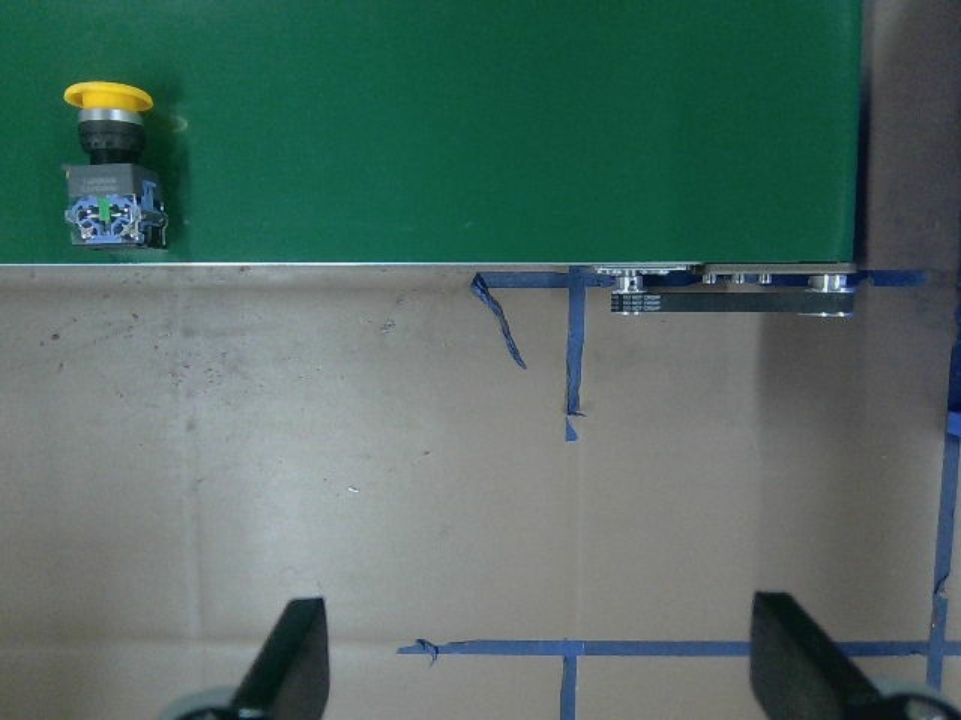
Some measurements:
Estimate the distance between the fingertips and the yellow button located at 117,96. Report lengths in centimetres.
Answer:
Close to 32.7 cm.
